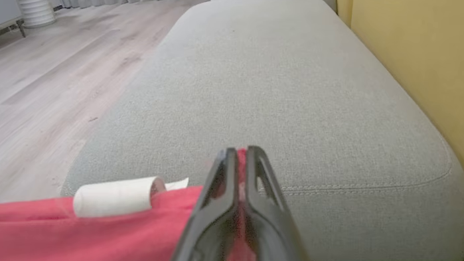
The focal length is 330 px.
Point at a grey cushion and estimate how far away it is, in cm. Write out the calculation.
Location: (261, 76)
Endpoints: (134, 80), (460, 167)
Apparent size = √((460 − 134)² + (167 − 80)²) = 337 px
True size ≈ 57.5 cm
Distance = focal length × true size ÷ apparent size = 330 × 57.5 ÷ 337 = 56.3 cm
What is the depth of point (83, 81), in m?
1.68
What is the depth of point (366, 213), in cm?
38.5
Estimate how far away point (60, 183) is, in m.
0.98
